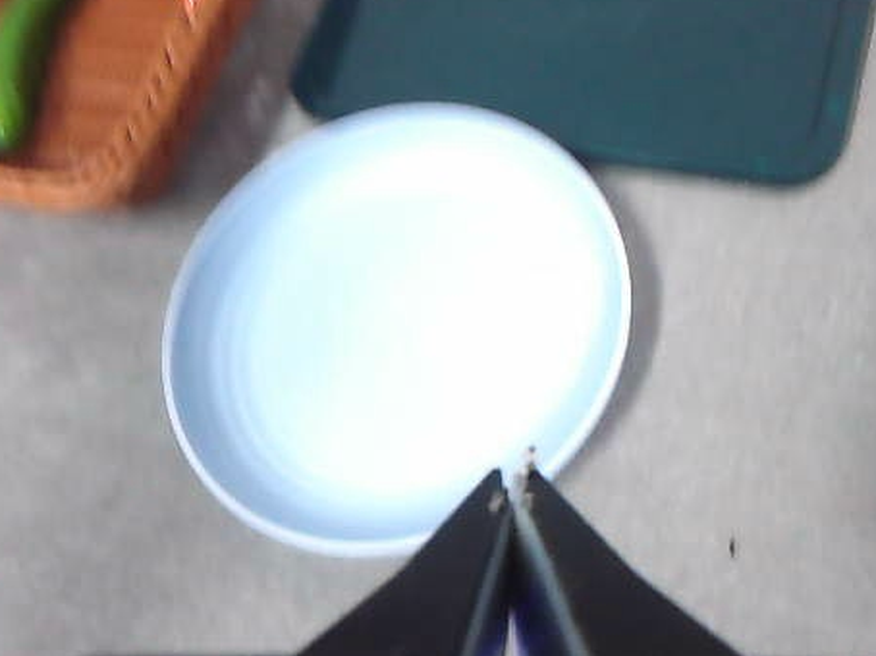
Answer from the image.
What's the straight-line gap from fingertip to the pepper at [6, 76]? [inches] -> 17.6 inches
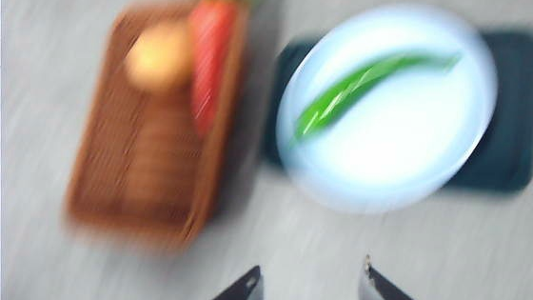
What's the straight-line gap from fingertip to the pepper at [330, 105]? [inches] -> 12.6 inches
